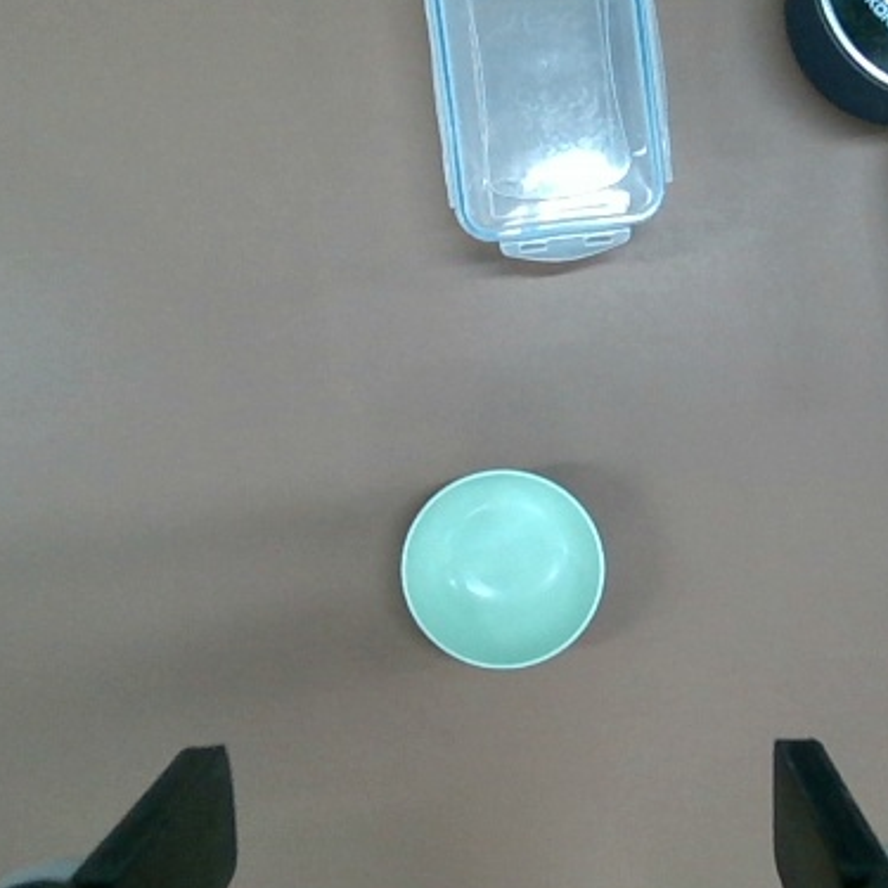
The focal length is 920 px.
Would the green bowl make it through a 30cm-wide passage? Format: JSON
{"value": true}
